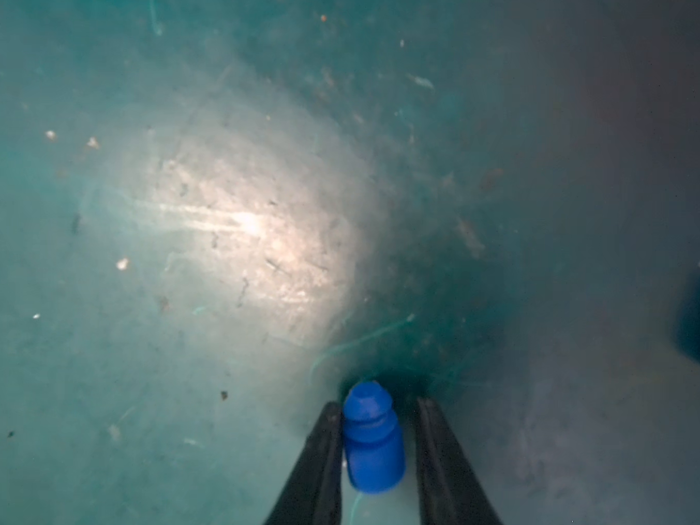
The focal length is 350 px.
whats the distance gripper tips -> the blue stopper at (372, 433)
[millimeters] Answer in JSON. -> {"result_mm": 11}
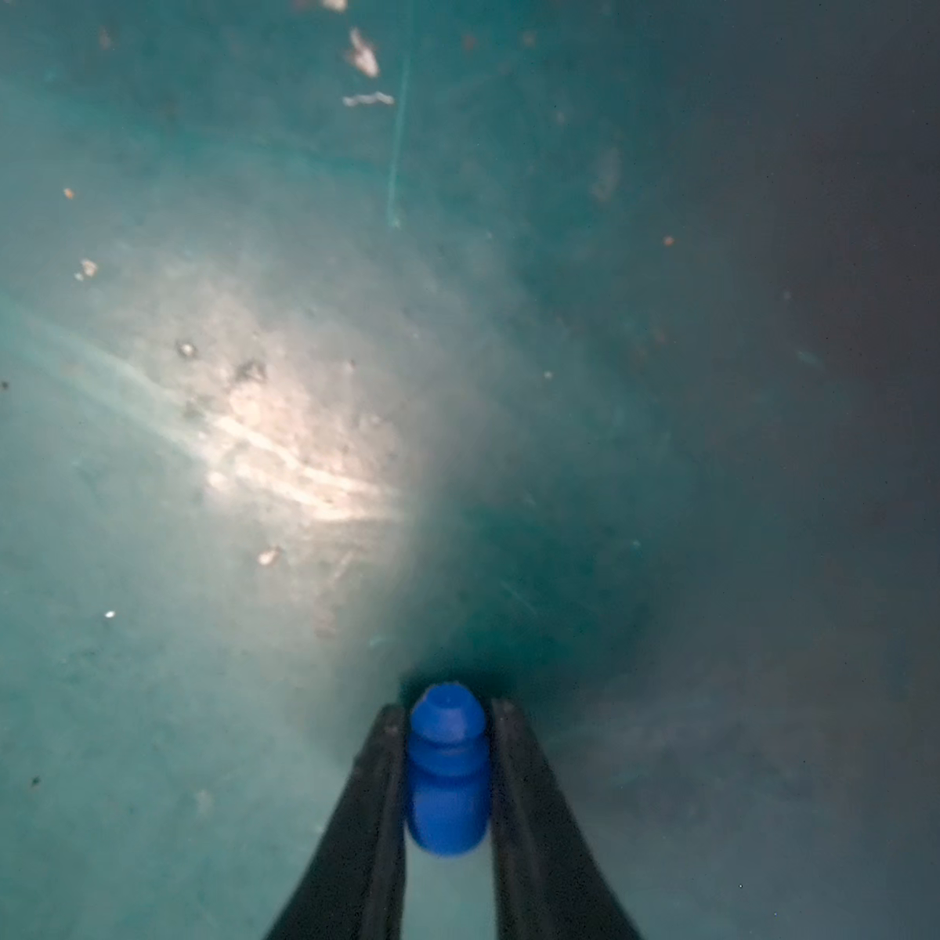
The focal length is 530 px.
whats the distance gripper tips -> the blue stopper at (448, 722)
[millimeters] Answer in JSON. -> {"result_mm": 14}
